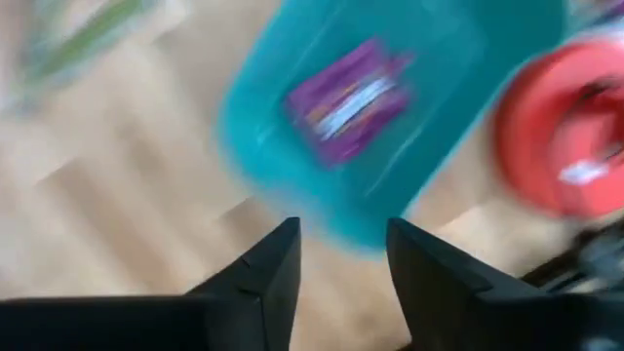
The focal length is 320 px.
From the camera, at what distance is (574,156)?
0.250 m

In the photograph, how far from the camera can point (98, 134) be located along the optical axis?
10.21 inches

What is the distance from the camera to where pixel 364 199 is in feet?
0.885

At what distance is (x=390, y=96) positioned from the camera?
25.7 centimetres

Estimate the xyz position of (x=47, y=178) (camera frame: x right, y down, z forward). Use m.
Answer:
(-0.229, 0.002, 0.265)

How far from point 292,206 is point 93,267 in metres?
0.188

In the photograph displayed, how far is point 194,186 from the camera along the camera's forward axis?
0.888ft

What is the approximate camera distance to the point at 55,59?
0.247 m

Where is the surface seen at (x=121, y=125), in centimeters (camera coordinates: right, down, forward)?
(-16.2, -4.2, 25.9)

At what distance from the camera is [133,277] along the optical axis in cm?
28.4

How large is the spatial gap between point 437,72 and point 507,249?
17.5 cm

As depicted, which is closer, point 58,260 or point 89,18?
point 89,18

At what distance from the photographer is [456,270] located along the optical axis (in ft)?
0.222

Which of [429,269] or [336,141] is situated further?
[336,141]

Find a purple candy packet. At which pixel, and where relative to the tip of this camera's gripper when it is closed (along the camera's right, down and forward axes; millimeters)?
(346, 97), offset (12, -81, 144)

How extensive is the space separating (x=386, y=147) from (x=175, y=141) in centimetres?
17.7

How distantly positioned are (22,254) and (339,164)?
290 mm

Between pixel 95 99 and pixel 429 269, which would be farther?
pixel 95 99
